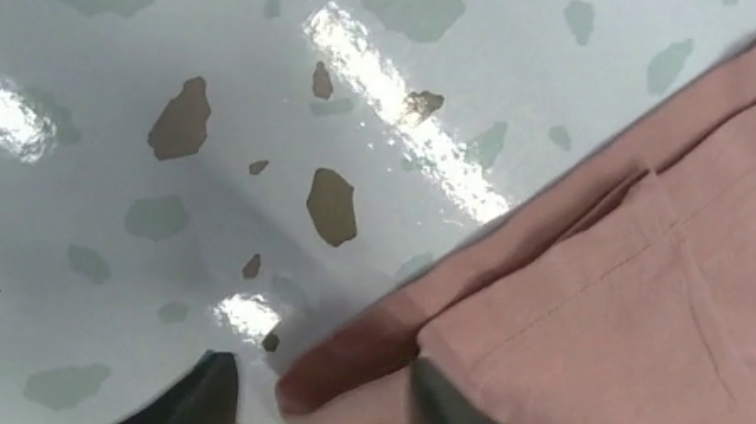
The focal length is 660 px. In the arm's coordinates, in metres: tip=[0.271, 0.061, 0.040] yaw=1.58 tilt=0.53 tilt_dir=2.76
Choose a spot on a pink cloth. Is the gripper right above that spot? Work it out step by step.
Pink cloth: pixel (670, 322)
Where the gripper would land: (299, 309)
Offset right in the picture ≈ 0.121 m
Offset up in the picture ≈ -0.017 m
Picture right, in the arm's axes = (cos(yaw), sin(yaw)) = (cos(1.58), sin(1.58)) = (-0.009, 1.000)
Picture up, in the arm's axes = (-sin(yaw), cos(yaw)) = (-1.000, -0.009)
Move = offset right × picture right + offset up × picture up = 0.121 × (-0.009, 1.000) + (-0.017) × (-1.000, -0.009) = (0.016, 0.121) m
New position = tip + move = (0.271, 0.061) + (0.016, 0.121) = (0.287, 0.182) m
Distance to move = √(0.016² + 0.121²) = 0.122 m
Lined up (within 0.02 m)? 0.122 ≥ 0.02, so no
